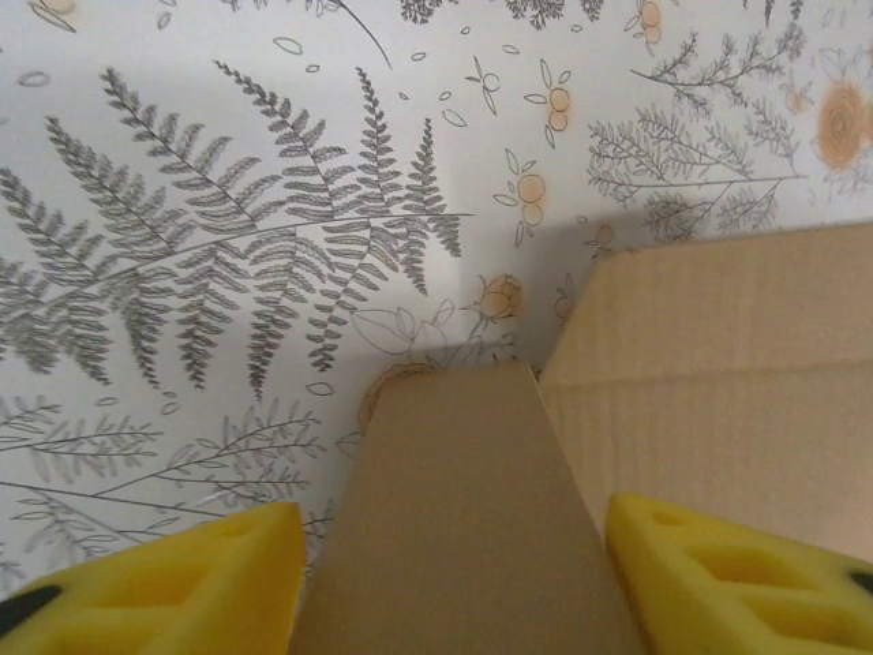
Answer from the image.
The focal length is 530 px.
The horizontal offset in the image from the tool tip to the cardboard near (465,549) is 0.2 cm right.
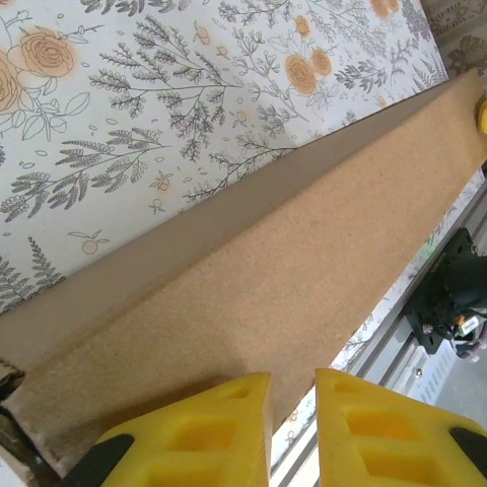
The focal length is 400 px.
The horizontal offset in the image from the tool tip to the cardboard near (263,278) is 0.7 cm left.
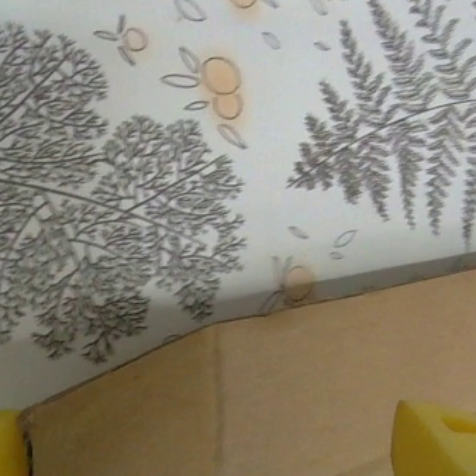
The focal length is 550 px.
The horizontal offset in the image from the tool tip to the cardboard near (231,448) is 0.6 cm right.
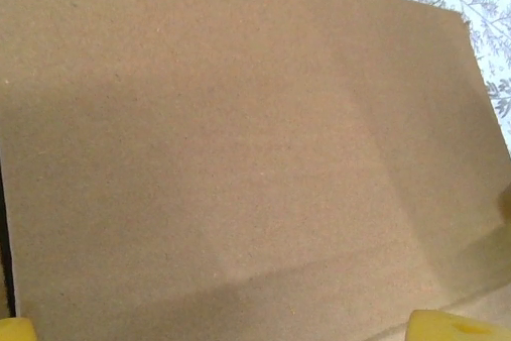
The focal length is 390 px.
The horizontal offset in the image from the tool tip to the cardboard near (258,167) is 1.6 cm right.
